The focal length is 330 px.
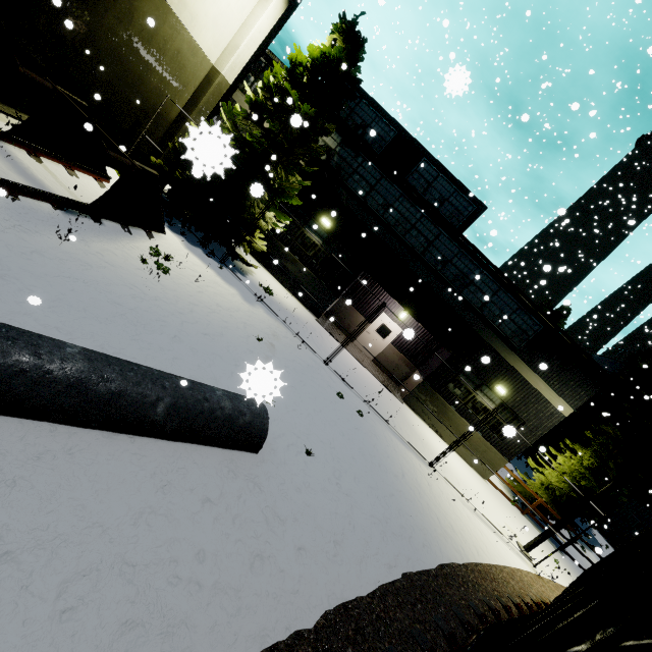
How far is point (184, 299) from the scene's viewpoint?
7809mm

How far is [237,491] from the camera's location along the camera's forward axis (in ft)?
14.9

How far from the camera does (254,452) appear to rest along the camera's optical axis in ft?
17.7

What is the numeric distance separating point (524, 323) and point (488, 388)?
3.60m

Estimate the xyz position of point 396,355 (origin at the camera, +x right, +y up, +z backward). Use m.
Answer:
(4.03, -1.65, -18.58)

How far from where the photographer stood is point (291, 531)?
4711 mm

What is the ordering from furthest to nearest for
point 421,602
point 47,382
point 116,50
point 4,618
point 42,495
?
point 116,50
point 421,602
point 47,382
point 42,495
point 4,618

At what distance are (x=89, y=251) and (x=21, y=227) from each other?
1068 millimetres

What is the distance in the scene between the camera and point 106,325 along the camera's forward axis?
516cm

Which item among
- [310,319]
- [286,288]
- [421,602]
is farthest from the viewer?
[286,288]

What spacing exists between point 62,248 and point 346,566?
284 inches

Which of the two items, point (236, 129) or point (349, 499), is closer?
point (349, 499)

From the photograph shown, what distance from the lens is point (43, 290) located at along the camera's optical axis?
15.5 feet

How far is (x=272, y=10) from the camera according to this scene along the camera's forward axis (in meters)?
12.2

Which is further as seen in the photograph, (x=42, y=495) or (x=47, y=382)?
(x=47, y=382)

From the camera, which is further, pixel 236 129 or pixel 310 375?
pixel 236 129

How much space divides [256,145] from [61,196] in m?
6.20

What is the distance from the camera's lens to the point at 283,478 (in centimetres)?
547

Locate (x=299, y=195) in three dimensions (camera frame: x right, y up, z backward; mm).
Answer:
(-1339, 6494, -16172)

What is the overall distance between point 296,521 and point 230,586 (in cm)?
156

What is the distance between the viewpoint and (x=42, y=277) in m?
4.93

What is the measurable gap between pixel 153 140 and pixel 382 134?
1175 centimetres

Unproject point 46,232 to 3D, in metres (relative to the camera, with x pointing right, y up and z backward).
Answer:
(-5.00, 1.67, -5.82)
